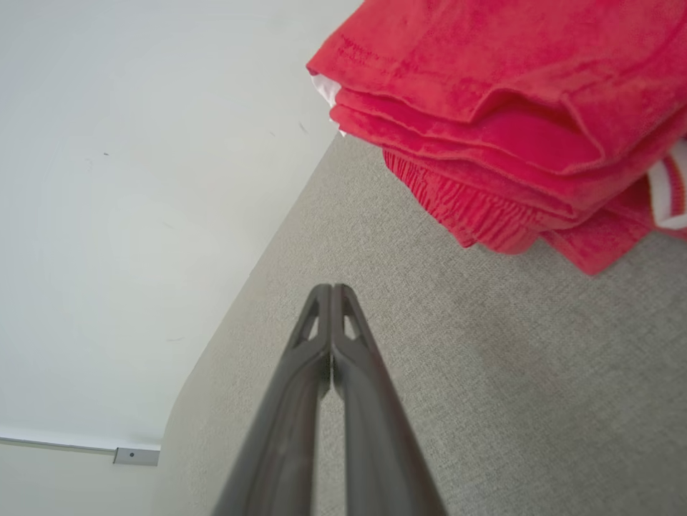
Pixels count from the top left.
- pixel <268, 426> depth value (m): 0.060
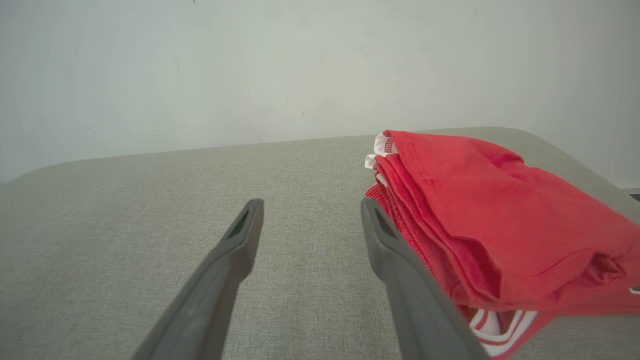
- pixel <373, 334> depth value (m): 0.167
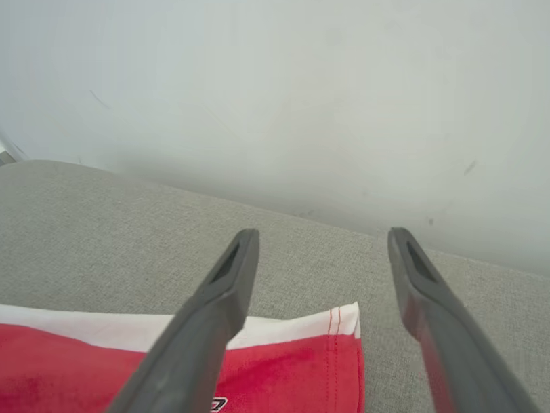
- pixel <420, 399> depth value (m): 0.174
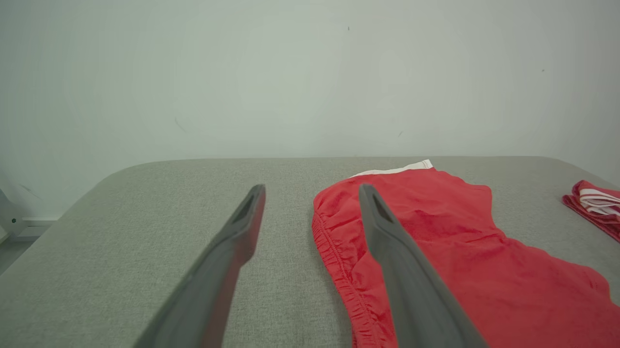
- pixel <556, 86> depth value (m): 0.625
